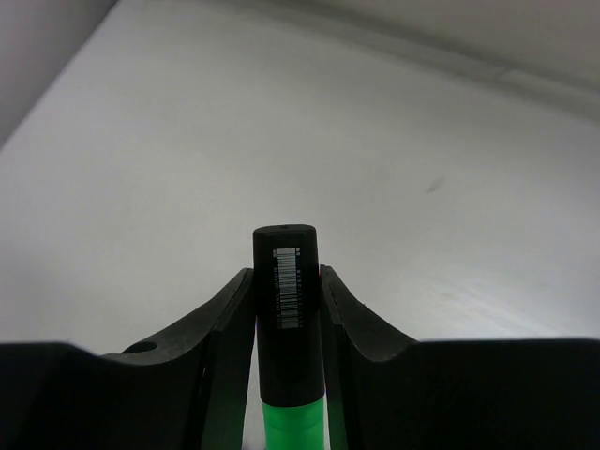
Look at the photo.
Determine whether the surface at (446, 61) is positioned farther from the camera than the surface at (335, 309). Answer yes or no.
Yes.

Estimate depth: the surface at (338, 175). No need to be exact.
0.36 metres.

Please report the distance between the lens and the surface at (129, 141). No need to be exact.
0.43 metres.

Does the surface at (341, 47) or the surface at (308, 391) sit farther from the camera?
The surface at (341, 47).

